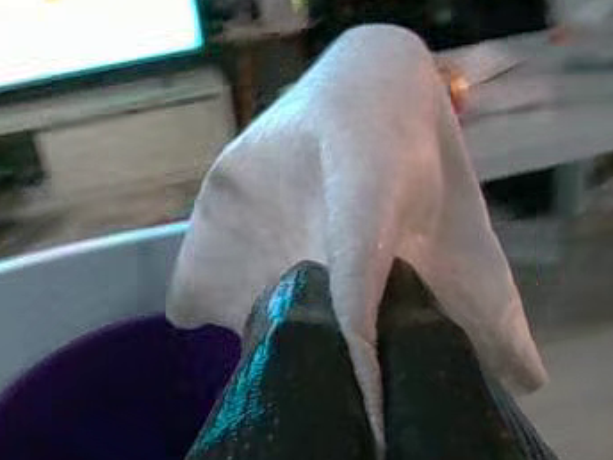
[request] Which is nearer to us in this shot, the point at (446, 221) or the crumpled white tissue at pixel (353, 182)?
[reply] The crumpled white tissue at pixel (353, 182).
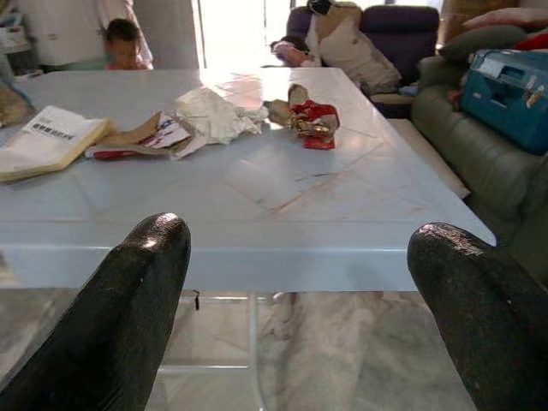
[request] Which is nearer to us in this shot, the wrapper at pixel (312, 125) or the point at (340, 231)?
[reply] The point at (340, 231).
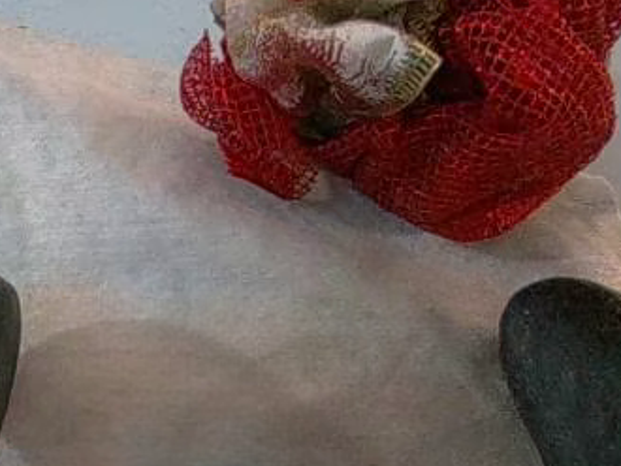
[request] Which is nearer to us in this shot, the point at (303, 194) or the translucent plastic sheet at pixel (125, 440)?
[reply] The translucent plastic sheet at pixel (125, 440).
